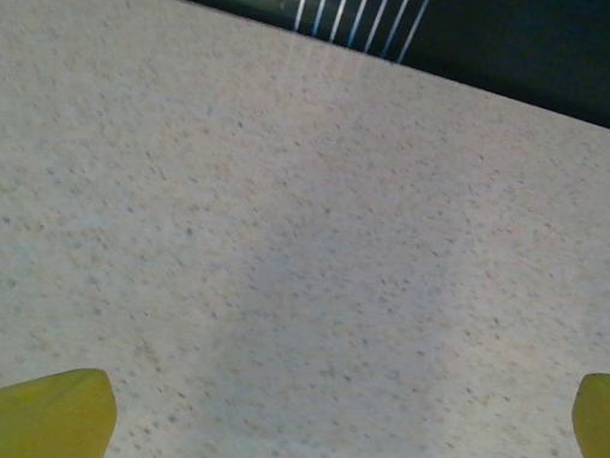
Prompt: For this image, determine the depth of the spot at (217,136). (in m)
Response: Approximately 0.348 m.

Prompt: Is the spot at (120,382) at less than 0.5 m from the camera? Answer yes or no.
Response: Yes.

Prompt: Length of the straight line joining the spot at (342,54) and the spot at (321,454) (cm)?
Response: Looks like 35.4 cm.

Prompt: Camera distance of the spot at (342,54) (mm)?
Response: Somewhere near 448 mm.

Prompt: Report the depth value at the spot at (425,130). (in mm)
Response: Depth: 412 mm.

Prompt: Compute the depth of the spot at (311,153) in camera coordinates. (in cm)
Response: 36.1 cm from the camera.

